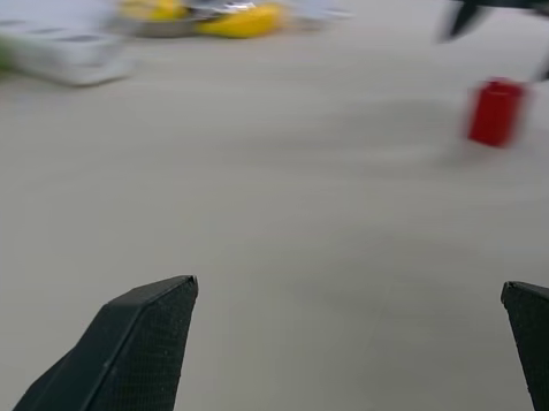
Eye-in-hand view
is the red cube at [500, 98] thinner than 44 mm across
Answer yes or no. Yes.
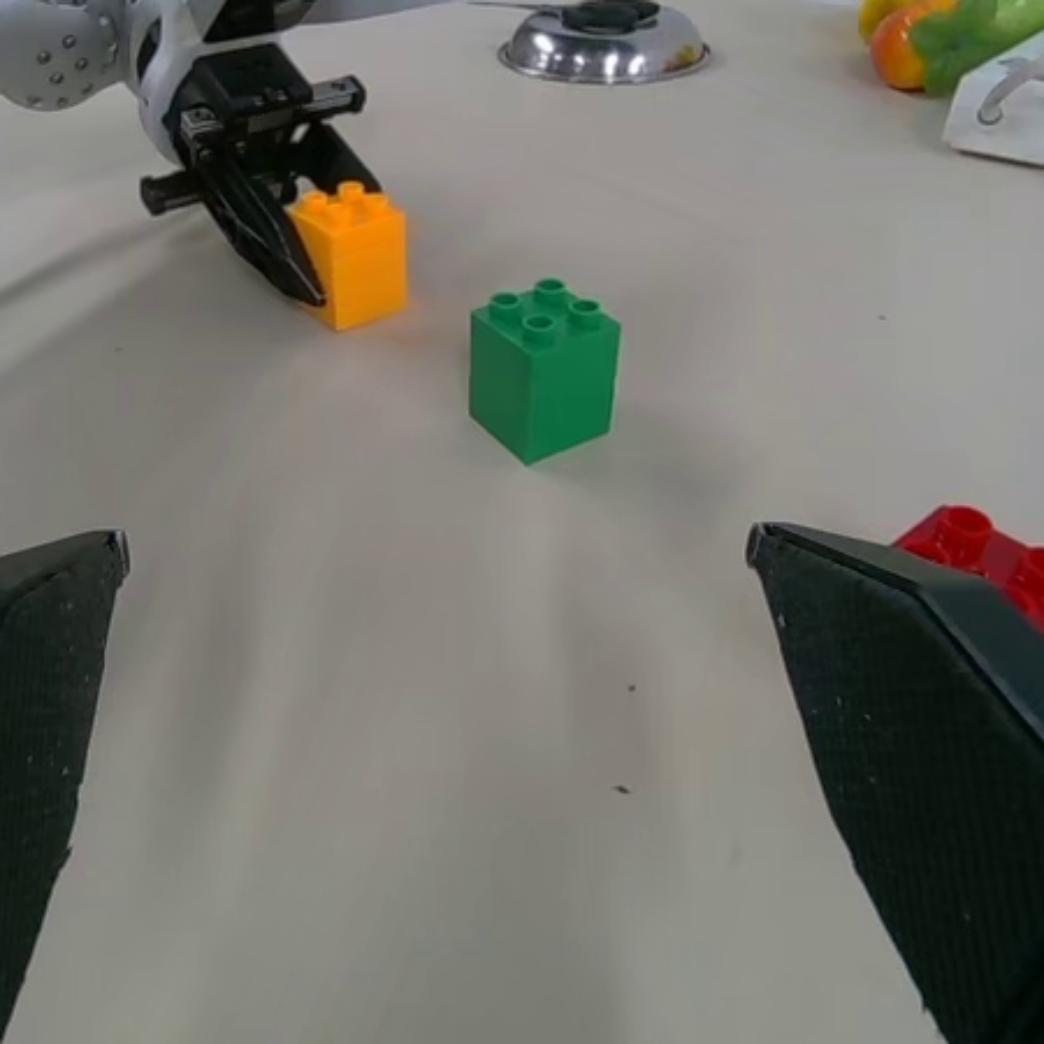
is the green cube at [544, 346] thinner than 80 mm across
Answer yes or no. Yes.
